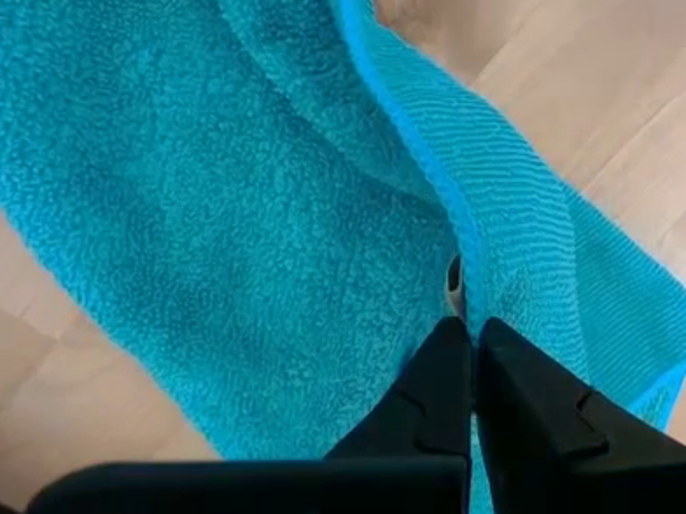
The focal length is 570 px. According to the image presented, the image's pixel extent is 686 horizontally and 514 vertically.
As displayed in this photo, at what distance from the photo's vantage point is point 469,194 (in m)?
0.131

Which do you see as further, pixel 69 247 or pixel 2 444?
pixel 2 444

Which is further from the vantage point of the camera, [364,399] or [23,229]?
[364,399]

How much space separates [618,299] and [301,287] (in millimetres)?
113

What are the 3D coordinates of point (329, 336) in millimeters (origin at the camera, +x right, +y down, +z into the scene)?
(-4, 26, 190)

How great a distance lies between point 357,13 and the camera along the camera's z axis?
154 millimetres

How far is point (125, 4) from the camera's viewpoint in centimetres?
15.7

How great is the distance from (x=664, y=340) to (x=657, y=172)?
0.203 ft

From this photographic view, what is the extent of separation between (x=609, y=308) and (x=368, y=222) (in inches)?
3.68

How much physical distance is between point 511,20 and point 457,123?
0.185ft

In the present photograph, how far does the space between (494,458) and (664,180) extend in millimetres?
161

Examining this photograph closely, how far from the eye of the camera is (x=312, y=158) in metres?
0.176

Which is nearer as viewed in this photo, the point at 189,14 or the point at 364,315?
the point at 189,14

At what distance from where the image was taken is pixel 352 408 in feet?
0.633

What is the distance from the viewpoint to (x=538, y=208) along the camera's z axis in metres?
0.140

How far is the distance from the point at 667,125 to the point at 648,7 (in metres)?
0.041

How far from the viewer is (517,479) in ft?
0.225

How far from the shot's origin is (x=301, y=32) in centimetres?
16.0

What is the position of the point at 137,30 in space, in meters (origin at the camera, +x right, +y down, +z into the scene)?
(-0.055, -0.062, 0.160)

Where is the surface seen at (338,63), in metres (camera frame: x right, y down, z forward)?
(-0.001, -0.055, 0.162)

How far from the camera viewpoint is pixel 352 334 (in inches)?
7.47
